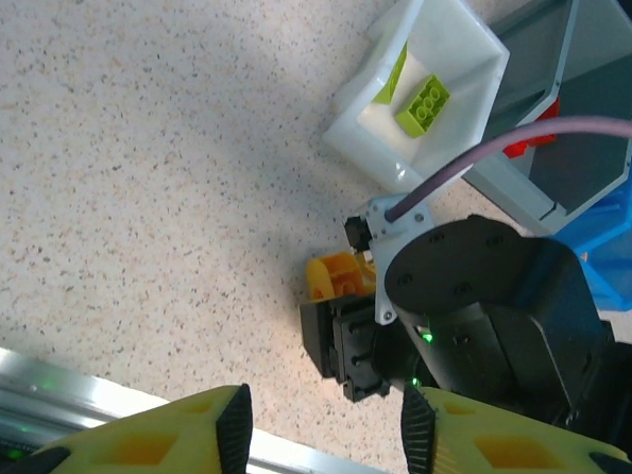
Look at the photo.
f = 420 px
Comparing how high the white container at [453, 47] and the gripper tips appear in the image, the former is higher.
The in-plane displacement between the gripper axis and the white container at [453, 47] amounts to 12.5 cm right and 7.1 cm up.
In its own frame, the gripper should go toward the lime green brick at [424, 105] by 9.6 cm right and 1.7 cm up.
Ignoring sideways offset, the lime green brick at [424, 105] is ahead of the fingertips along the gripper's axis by 37.8 cm.
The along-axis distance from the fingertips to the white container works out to 40.1 cm.
